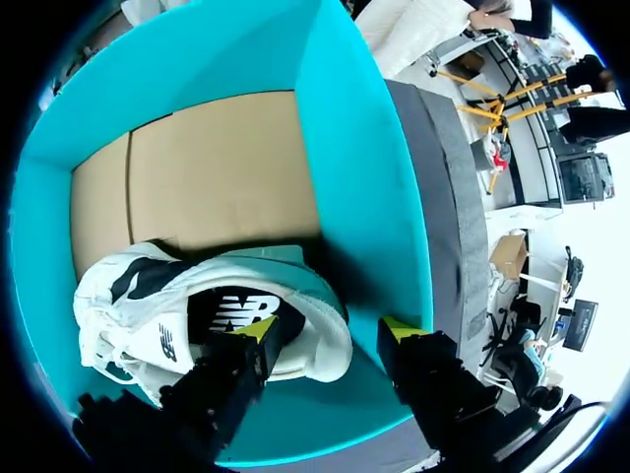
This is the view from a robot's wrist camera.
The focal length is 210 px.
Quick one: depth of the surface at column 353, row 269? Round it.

6 inches

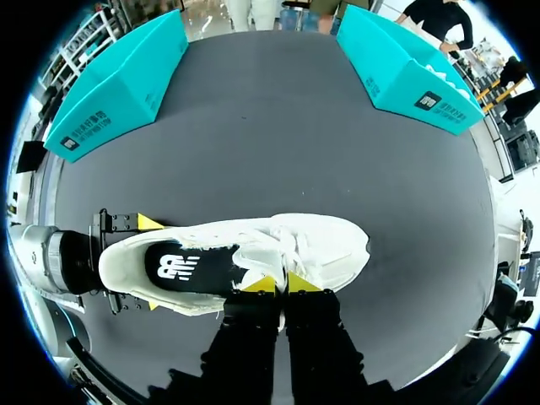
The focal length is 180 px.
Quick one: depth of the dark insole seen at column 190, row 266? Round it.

7 inches

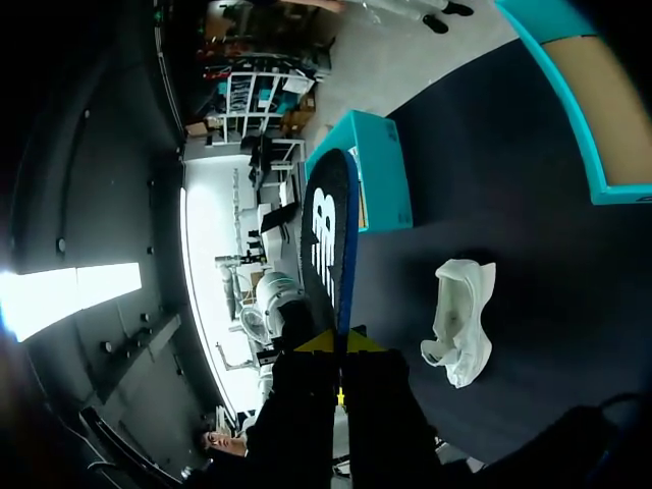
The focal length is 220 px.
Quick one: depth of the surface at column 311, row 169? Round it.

29 inches

